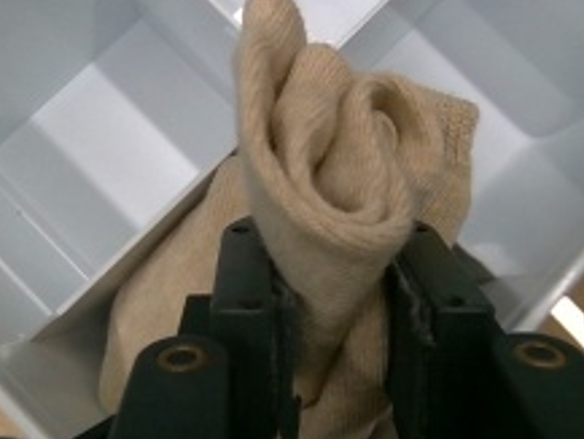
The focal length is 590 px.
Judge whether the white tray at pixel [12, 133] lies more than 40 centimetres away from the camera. No
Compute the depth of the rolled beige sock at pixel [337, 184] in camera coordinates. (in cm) 8.0 centimetres
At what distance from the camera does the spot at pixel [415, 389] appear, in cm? 7.2 centimetres
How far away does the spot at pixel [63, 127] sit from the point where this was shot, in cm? 17.6 centimetres
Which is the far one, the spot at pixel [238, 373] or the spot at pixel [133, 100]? The spot at pixel [133, 100]
